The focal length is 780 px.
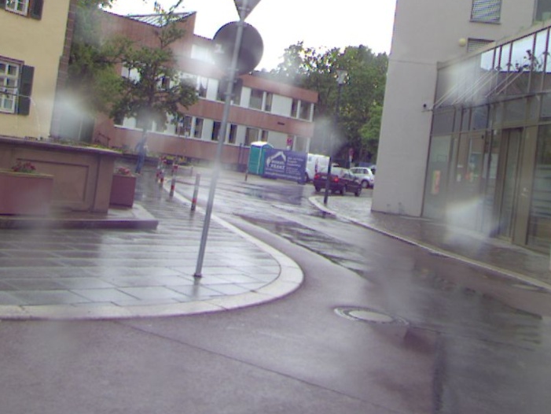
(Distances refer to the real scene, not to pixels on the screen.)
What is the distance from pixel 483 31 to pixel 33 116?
51.5 feet

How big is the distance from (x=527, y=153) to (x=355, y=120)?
5809cm

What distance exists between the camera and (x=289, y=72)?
253 ft

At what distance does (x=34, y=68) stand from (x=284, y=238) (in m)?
13.9

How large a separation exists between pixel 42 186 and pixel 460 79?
1777 cm

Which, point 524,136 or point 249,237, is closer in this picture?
point 249,237

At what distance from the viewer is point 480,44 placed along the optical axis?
27276mm

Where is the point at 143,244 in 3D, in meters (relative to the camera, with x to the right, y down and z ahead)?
(-1.75, 0.46, 10.31)

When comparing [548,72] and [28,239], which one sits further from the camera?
[548,72]

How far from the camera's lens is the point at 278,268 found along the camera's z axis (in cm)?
1002

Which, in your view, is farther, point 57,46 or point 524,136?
point 57,46

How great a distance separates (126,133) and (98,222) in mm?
46315

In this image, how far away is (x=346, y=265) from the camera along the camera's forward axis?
1200 cm

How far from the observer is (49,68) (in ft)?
83.4

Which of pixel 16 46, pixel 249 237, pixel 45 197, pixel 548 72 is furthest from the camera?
pixel 16 46

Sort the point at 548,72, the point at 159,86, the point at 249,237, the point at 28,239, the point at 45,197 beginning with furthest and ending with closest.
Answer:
the point at 159,86 → the point at 548,72 → the point at 249,237 → the point at 45,197 → the point at 28,239

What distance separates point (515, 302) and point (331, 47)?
69.8 meters

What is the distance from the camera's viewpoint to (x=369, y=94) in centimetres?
7457

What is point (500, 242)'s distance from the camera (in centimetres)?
2005

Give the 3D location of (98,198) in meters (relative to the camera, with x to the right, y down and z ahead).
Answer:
(-2.73, -0.13, 11.87)

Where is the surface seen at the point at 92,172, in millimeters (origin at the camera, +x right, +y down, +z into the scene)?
(-2801, -504, 11730)

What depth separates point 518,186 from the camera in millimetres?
20010

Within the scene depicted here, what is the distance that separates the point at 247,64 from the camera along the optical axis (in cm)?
851
